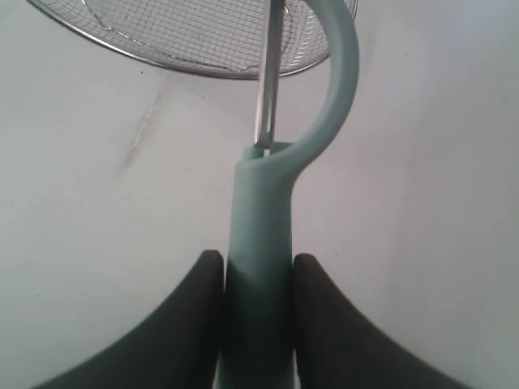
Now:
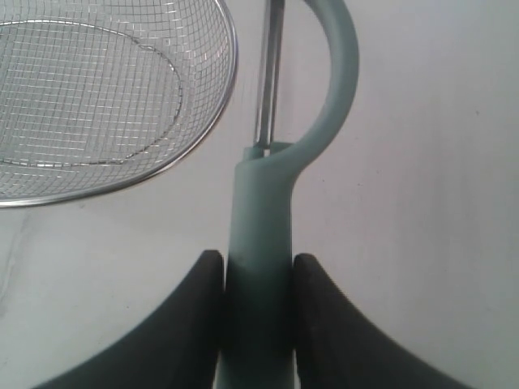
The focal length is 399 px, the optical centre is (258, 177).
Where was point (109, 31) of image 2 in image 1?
out of view
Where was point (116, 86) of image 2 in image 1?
[238, 12]
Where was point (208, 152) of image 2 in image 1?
[302, 82]
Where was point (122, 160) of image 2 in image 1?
[239, 70]
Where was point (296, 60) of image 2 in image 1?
[380, 30]
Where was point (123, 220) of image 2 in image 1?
[230, 115]
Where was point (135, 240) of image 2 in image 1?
[236, 131]
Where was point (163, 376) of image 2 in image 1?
on the gripper
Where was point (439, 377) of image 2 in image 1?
on the gripper
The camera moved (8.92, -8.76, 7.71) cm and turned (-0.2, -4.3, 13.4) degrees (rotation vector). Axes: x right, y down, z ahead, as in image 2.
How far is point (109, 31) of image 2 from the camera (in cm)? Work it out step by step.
Match in image 1: out of view, so can't triangulate
Depth by eye ≈ 34.5 cm
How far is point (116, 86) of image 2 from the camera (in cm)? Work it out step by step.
Match in image 1: (238, 12)
Lens distortion: small
Without the rotation = (238, 12) rotated by (0.2, 4.3, -13.4) degrees = (230, 17)
Disparity in x = 230 - 116 = 114 px
Pixels from centre = 230 - 258 = -28 px
Depth = (focal length × move right - pixels from centre × move ahead) / disparity = (399 × 8.92 - (-28) × 7.71) / 114 = (3559.08 - (-215.88)) / 114 = 3774.96 / 114 = 33.1 cm
